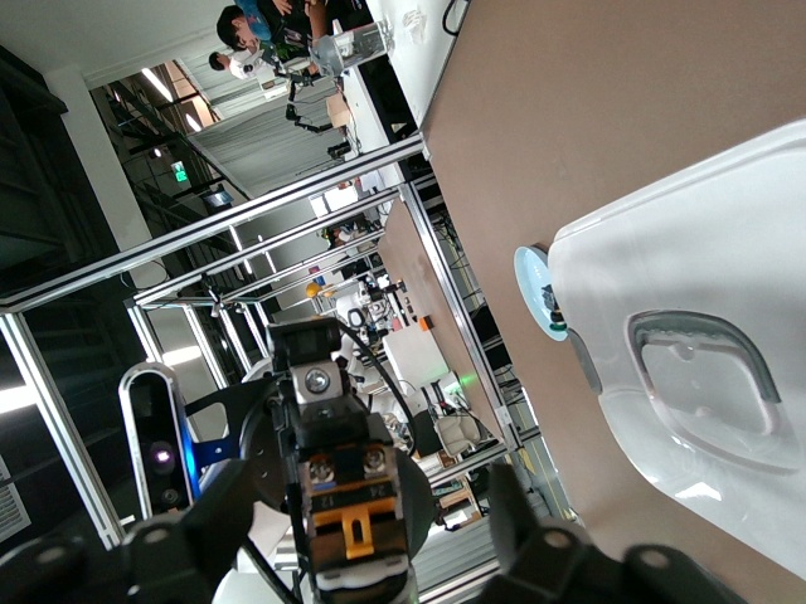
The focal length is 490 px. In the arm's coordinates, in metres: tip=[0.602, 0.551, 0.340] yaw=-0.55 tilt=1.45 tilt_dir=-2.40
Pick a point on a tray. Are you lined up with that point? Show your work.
Tray: at (705, 378)
Spot straight below the gripper: (374, 481)
Gap right in the image ~ 0.039 m
Gap up in the image ~ -0.104 m (measured in the arm's xy plane; from this camera angle, the point appears above the landing spot)
Image right, in the arm's axes = (cos(yaw), sin(yaw)) = (cos(-0.55), sin(-0.55)) = (0.853, -0.523)
Image up, in the arm's axes = (-sin(yaw), cos(yaw)) = (0.523, 0.853)
Move = gap right * image right + gap up * image up = 0.039 * (0.853, -0.523) + (-0.104) * (0.523, 0.853) = (-0.021, -0.109) m
New position = tip + move = (0.602, 0.551) + (-0.021, -0.109) = (0.581, 0.442) m
Length of the move = sqrt((-0.021)**2 + (-0.109)**2) = 0.111 m
Lined up (within 0.02 m)? 0.111 >= 0.02, so no
